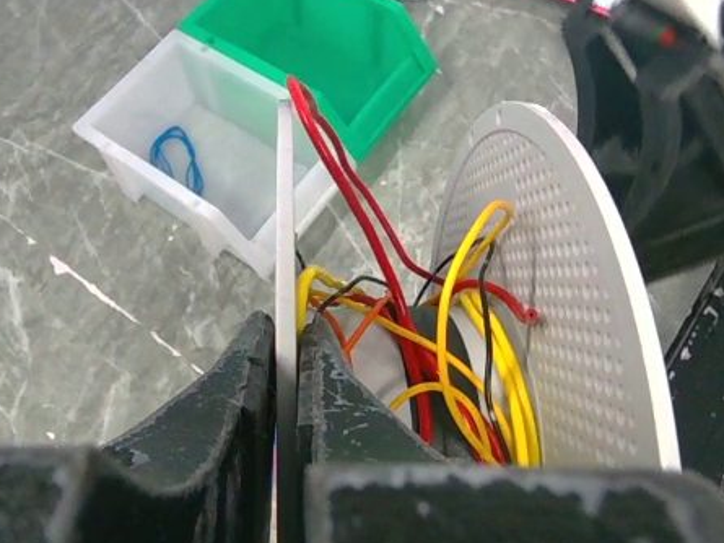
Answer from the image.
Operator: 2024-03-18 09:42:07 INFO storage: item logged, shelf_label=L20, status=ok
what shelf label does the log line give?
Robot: the shelf label is L20
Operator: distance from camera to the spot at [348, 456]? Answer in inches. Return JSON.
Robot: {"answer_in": 3.1}
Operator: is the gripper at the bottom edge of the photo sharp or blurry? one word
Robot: blurry
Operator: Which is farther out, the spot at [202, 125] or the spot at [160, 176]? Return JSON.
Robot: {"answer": "spot at [202, 125]"}
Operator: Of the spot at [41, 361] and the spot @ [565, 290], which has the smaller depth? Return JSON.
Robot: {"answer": "spot @ [565, 290]"}
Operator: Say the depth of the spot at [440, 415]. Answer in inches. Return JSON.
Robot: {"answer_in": 7.2}
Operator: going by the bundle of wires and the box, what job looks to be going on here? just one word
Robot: sorting
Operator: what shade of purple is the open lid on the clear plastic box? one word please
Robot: green
